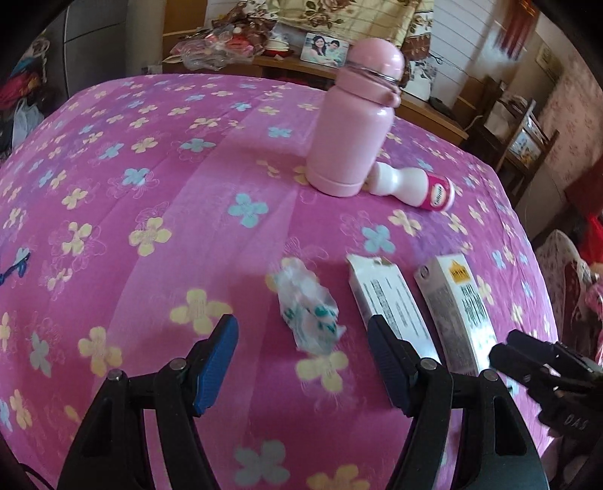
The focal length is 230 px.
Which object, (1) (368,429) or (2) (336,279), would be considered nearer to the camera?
(1) (368,429)

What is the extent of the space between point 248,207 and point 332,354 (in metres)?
0.143

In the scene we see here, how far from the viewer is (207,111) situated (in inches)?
11.96

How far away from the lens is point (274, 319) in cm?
15.4

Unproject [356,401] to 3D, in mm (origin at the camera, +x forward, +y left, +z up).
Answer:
(132, -37, -96)

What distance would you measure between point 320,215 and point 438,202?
0.490ft

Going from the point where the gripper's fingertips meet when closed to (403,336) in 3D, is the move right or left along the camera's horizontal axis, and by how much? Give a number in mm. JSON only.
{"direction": "right", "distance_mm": 72}

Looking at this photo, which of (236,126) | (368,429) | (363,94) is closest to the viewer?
(368,429)

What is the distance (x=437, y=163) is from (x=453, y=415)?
1.423ft

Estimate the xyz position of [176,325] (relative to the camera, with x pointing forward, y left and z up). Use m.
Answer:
(0.135, 0.084, -0.044)

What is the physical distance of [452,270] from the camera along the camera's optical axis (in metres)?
0.165

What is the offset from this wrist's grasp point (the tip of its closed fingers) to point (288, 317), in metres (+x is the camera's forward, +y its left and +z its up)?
(0.014, 0.008, -0.003)

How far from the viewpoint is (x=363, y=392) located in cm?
13.7

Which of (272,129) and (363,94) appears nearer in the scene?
(363,94)

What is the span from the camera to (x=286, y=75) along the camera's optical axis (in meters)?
0.963

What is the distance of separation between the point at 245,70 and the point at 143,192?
111.3 centimetres

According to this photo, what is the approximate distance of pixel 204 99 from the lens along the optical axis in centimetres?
33.1

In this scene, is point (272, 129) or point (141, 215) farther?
point (272, 129)

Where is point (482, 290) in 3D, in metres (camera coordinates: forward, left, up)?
(0.215, -0.219, -0.038)

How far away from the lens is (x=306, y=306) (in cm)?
12.9

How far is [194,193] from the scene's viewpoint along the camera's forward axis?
19.9cm

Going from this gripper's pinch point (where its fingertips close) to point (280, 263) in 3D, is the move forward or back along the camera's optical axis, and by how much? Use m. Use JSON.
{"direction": "forward", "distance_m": 0.048}

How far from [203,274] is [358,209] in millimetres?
164

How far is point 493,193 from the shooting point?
409 mm

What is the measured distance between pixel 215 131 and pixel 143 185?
132mm

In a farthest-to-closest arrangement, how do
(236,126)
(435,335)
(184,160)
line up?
(236,126)
(184,160)
(435,335)

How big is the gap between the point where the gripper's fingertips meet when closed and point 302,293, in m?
0.015
